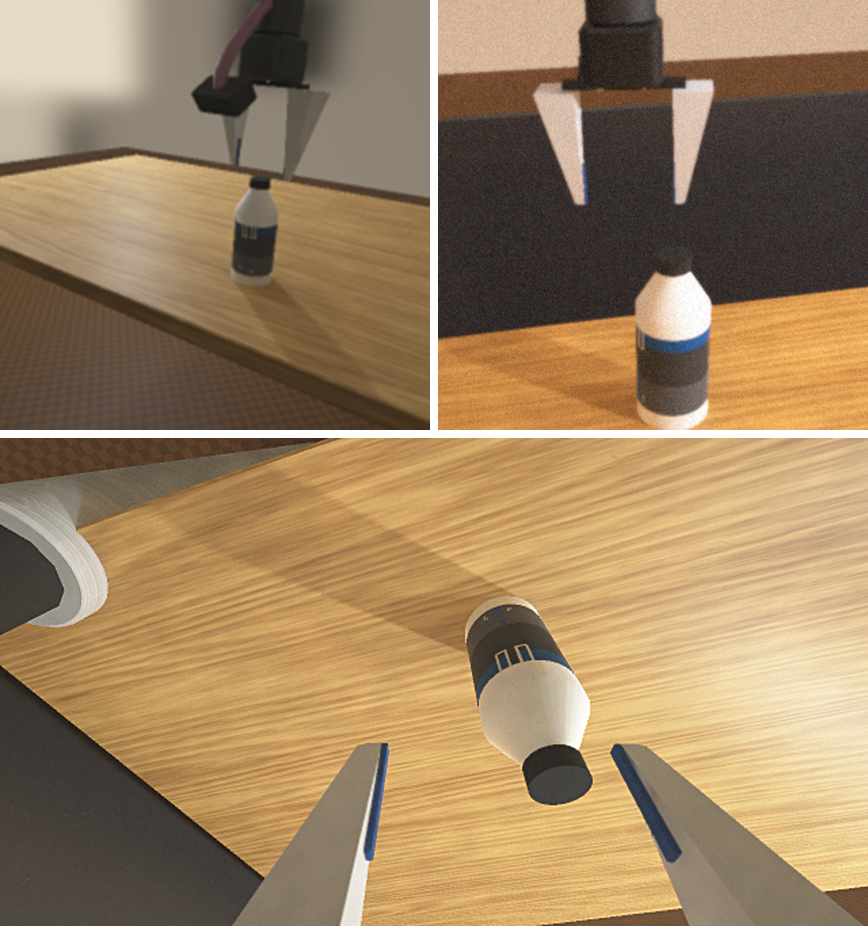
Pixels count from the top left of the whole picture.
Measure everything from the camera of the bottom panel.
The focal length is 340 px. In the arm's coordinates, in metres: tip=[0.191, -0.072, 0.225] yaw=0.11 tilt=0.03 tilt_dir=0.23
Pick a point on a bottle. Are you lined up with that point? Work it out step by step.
Bottle: pixel (529, 698)
Spot straight below the gripper: (459, 571)
Offset right in the picture ≈ 0.029 m
Offset up in the picture ≈ -0.028 m
Picture right, in the arm's axes = (cos(yaw), sin(yaw)) = (cos(0.11), sin(0.11)) = (0.994, 0.110)
Picture up, in the arm's axes = (-sin(yaw), cos(yaw)) = (-0.110, 0.994)
Move = offset right × picture right + offset up × picture up = 0.029 × (0.994, 0.110) + (-0.028) × (-0.110, 0.994) = (0.032, -0.025) m
Target = tip + move = (0.191, -0.072) + (0.032, -0.025) = (0.223, -0.097) m
Length of the move = √(0.032² + (-0.025)²) = 0.041 m
Lined up (within 0.02 m)? 0.041 ≥ 0.02, so no
